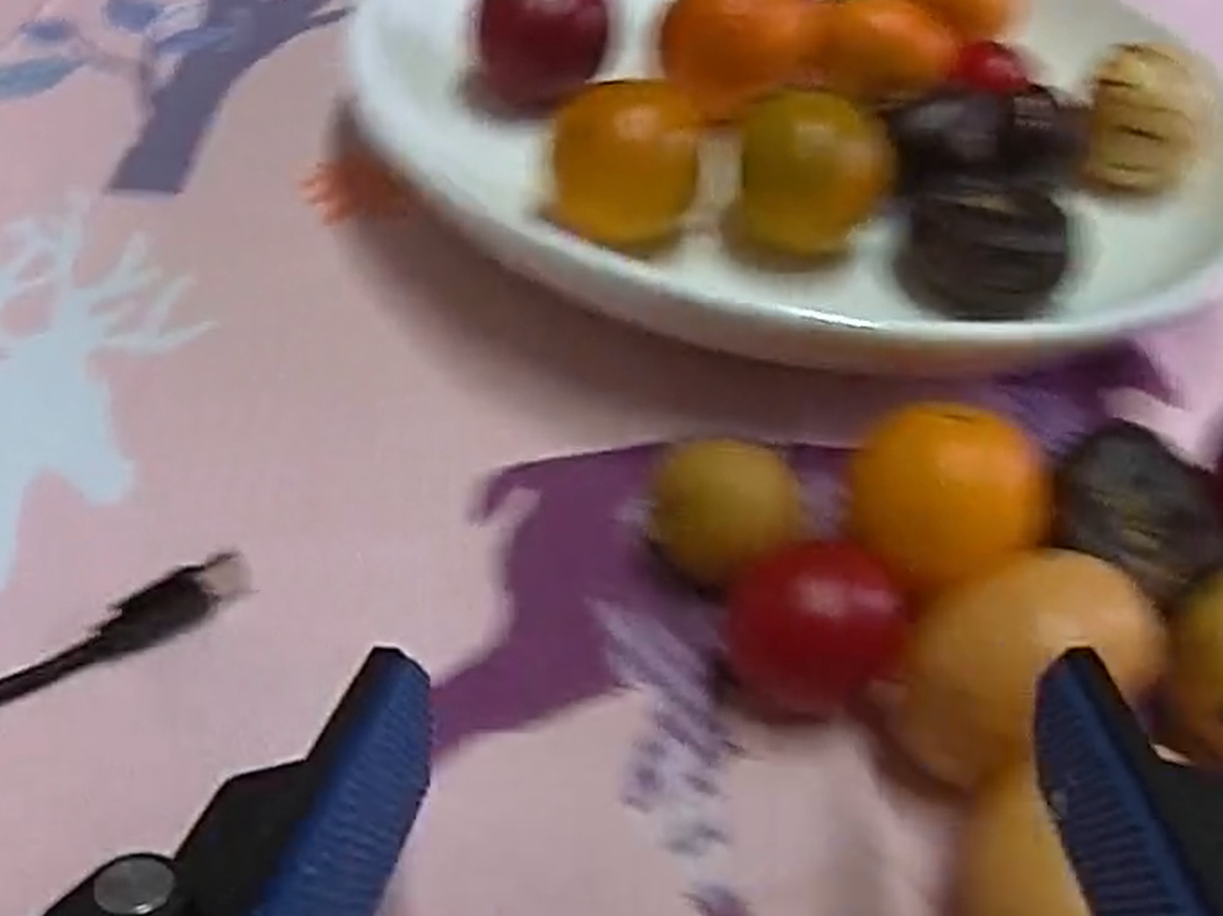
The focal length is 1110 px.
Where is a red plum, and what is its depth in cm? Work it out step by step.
Location: (542, 25)
Opposite edges: (474, 34), (612, 34)
Span in pixels = 612 − 474 = 138 px
Physical span ≈ 3.6 cm
Distance from the camera = focal length × physical span / span in pixels = 1110 × 3.6 / 138 = 29.0 cm
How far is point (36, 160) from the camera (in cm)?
26.2
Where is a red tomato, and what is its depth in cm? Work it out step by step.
Location: (815, 626)
Opposite edges: (745, 695), (877, 563)
Span in pixels = √((877 − 745)² + (695 − 563)²) = 187 px
Physical span ≈ 3.0 cm
Distance from the camera = focal length × physical span / span in pixels = 1110 × 3.0 / 187 = 17.8 cm
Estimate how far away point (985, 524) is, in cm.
18.0
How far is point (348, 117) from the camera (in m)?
0.29
